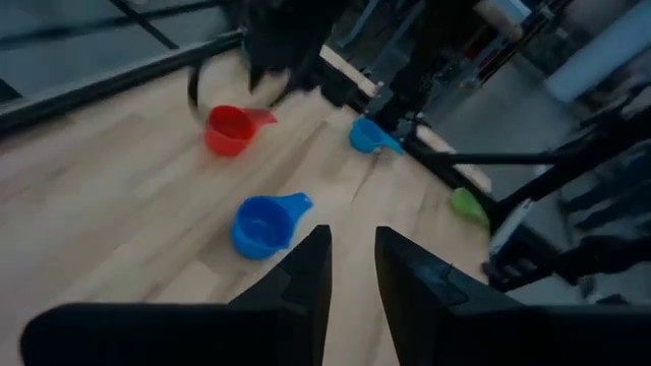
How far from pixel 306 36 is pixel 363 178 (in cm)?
37.6

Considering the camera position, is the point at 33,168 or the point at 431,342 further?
the point at 33,168

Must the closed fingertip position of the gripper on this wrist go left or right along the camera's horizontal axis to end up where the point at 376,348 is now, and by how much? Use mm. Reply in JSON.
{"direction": "right", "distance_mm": 60}

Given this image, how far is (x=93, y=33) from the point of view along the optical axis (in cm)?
179.6

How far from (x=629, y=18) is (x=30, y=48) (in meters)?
5.931

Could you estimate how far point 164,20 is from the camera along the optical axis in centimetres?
217.5

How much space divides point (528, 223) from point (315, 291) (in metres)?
1.000

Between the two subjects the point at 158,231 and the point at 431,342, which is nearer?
the point at 431,342

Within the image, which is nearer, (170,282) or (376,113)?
(170,282)

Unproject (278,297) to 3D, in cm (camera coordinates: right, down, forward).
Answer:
(-0.9, 2.0, 6.1)

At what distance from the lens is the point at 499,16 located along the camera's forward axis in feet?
7.071

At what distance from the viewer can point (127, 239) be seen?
0.383 m

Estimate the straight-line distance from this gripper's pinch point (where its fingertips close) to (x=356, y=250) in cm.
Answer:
45.2

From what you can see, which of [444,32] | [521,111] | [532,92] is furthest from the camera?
[532,92]

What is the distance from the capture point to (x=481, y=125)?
370.2 cm

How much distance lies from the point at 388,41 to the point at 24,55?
2.911 metres

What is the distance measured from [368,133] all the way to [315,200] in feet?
0.768

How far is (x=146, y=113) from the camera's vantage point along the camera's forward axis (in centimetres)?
49.8

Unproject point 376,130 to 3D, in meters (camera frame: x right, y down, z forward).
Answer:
(0.108, -0.123, 0.722)

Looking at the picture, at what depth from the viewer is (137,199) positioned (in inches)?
16.35

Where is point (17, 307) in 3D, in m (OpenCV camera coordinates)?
(-0.287, 0.112, 0.302)

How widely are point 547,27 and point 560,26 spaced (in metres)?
0.153

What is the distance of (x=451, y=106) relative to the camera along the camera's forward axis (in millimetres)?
3608

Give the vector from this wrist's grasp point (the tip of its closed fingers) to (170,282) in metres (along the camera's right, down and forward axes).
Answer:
(-0.193, 0.092, 0.270)

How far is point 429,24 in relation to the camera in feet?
1.881

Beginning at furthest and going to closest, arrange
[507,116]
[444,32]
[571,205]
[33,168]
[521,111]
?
[521,111] > [507,116] > [571,205] > [444,32] > [33,168]

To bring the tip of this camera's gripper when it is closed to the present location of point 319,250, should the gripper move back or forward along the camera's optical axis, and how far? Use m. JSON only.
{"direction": "back", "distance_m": 0.026}
